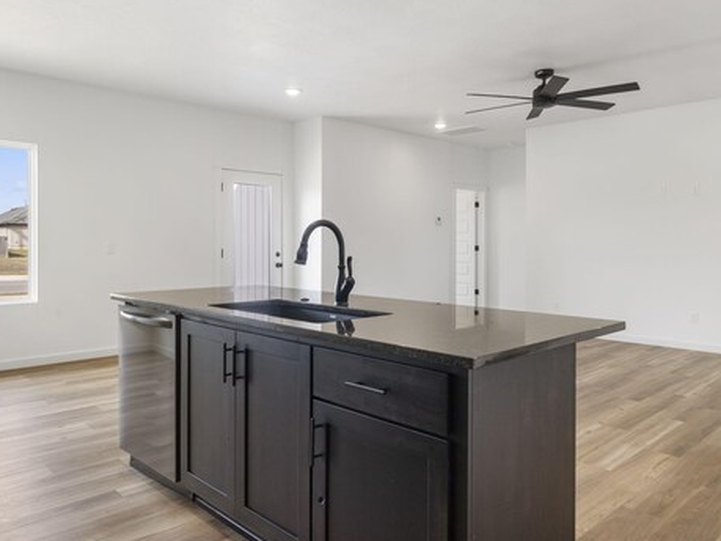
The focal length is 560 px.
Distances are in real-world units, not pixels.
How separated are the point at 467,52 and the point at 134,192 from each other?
3.39 meters

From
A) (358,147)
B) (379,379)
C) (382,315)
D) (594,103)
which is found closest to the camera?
(379,379)

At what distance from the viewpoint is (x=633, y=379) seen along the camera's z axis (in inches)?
197

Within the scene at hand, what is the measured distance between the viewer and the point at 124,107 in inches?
212

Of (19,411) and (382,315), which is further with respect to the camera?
(19,411)

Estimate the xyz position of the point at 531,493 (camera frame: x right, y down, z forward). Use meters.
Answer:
(0.50, 0.65, 1.73)

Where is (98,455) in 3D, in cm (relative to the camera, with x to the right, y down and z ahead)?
(-142, 100, 297)

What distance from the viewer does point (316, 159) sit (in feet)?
22.0

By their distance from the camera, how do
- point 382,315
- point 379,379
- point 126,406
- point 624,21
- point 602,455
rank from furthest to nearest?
1. point 624,21
2. point 602,455
3. point 126,406
4. point 382,315
5. point 379,379

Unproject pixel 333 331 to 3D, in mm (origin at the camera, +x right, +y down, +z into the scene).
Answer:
(-88, 192, 1805)

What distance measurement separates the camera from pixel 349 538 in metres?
1.77

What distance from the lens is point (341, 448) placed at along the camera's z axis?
70.0 inches

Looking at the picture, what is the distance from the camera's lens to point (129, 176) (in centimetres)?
543

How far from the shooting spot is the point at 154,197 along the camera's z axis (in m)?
5.64

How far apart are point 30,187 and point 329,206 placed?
320cm

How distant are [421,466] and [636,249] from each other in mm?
6042

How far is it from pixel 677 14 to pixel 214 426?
3.84 m

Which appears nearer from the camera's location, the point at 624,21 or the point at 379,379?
the point at 379,379

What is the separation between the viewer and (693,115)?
629 centimetres

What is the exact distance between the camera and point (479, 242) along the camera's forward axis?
30.0 ft

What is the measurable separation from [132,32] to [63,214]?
1992 mm

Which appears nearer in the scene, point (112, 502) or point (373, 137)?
point (112, 502)

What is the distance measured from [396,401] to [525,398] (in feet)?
1.25
